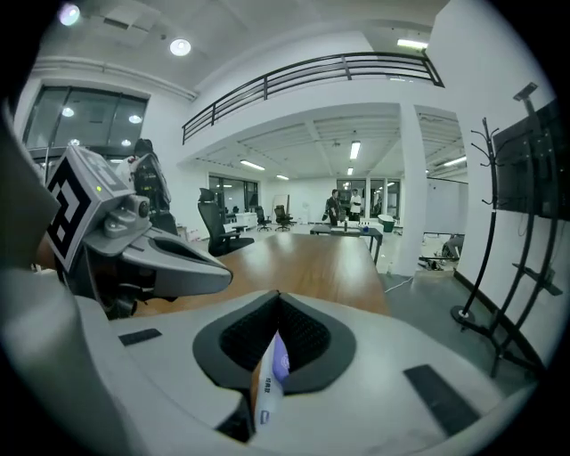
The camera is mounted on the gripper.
The estimated depth of the spot at <243, 218> from the camera is 5.9 m.
The spot at <368, 176> has a depth from the camera of 5.2 m.
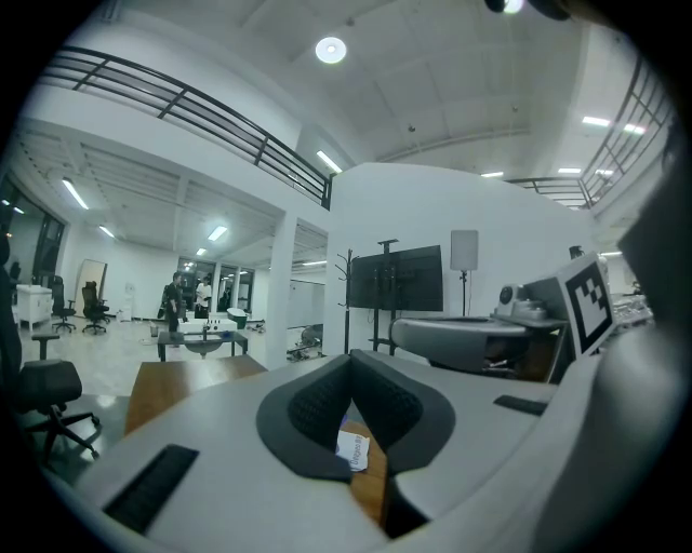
The estimated depth of the spot at <325, 347> from the camera is 2.6 m.
The spot at <340, 342> has a depth from the camera of 2.5 m.
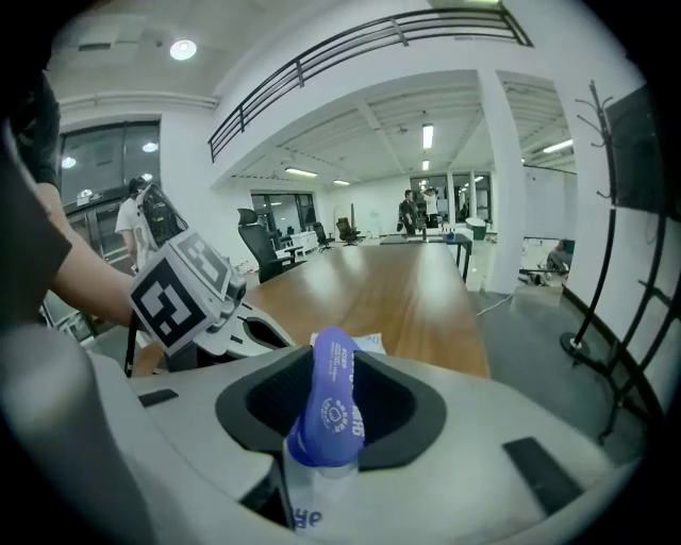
The estimated depth of the spot at <246, 144> from the camera is 2.2 m.
The spot at <355, 132> has a depth from the camera of 2.6 m.
